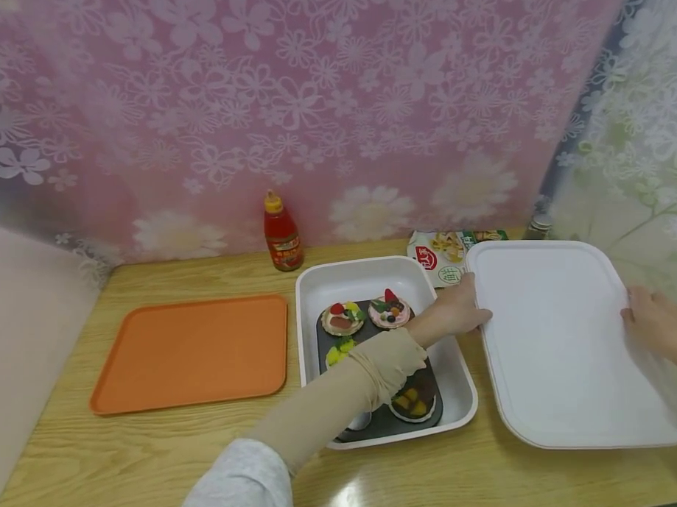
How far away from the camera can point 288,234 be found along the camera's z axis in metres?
0.710

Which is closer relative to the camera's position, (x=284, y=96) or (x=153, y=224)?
(x=284, y=96)

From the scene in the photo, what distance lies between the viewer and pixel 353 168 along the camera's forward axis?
0.647 meters

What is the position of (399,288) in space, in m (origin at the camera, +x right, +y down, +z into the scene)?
(0.128, 0.082, 0.733)

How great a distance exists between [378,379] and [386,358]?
26mm

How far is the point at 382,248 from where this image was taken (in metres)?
0.822

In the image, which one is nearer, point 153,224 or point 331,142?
point 331,142

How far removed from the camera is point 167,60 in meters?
0.473

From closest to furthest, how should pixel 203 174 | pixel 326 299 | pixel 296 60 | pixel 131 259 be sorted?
pixel 296 60 < pixel 203 174 < pixel 326 299 < pixel 131 259

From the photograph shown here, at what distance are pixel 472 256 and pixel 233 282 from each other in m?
0.493

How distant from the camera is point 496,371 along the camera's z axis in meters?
0.480

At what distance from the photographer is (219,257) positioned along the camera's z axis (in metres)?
0.822

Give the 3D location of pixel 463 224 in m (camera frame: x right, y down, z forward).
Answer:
(0.299, -0.078, 0.823)

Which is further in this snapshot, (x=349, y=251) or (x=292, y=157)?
(x=349, y=251)

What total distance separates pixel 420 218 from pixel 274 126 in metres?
0.395

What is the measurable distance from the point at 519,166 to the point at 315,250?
0.478 meters

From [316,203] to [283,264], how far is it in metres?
0.167

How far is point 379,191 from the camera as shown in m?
0.704

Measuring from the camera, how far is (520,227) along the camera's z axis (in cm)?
85.2

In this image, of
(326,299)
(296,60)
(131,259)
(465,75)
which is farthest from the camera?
(131,259)

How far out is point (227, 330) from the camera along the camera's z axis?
2.043 ft

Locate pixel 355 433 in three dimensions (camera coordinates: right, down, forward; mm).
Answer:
(25, 288, 511)

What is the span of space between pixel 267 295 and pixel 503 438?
0.495 m
